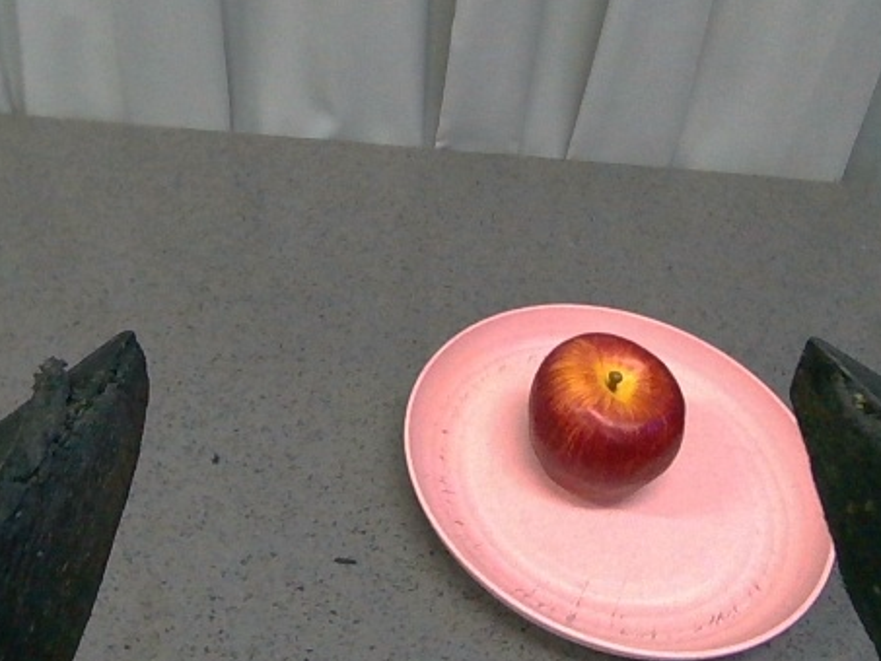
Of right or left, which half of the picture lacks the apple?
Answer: left
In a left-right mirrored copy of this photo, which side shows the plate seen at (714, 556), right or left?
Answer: left
